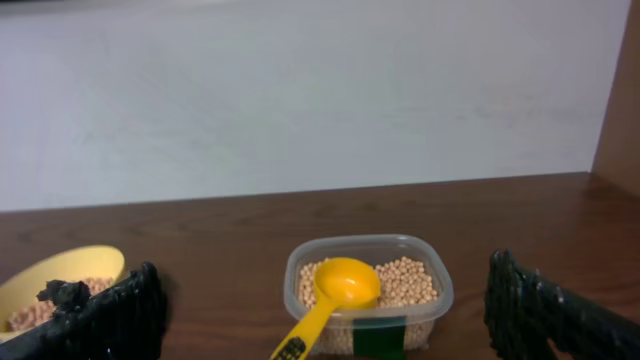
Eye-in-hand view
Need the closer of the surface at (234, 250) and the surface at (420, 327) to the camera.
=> The surface at (420, 327).
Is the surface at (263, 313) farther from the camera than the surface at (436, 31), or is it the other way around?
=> The surface at (436, 31).
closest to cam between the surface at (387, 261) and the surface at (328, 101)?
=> The surface at (387, 261).
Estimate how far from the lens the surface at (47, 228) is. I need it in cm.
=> 59.4 centimetres.
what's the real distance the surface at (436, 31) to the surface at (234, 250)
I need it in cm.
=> 48.8 centimetres.
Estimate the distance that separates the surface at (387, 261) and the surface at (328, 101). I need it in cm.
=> 32.3 centimetres.
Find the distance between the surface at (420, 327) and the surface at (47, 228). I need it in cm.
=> 66.5 centimetres.
